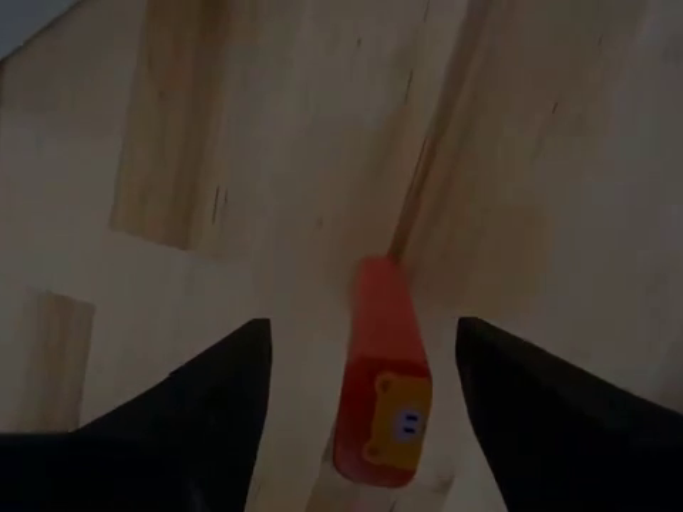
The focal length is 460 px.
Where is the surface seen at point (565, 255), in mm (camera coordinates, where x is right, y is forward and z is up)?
(69, 145, 0)

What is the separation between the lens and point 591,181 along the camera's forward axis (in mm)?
140

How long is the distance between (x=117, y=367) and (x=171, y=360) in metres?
0.021

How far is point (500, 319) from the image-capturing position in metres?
0.151

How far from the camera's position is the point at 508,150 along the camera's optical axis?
5.49 inches

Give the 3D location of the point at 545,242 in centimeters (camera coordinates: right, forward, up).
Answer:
(6.3, 14.5, 0.4)

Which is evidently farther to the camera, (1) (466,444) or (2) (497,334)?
(1) (466,444)

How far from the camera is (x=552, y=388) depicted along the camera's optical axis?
70 mm

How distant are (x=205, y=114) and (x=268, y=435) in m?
0.114

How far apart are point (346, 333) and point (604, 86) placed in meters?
0.107

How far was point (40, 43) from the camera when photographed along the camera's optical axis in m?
0.141

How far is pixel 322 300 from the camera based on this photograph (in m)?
0.154

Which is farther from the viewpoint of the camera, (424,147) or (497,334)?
(424,147)

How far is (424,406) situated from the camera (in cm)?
7.5

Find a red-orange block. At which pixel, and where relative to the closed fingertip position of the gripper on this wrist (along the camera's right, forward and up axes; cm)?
(383, 373), offset (0.1, -3.5, 0.1)

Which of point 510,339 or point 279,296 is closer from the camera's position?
point 510,339

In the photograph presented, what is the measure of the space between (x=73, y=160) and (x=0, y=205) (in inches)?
1.29

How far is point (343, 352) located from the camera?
6.18 inches
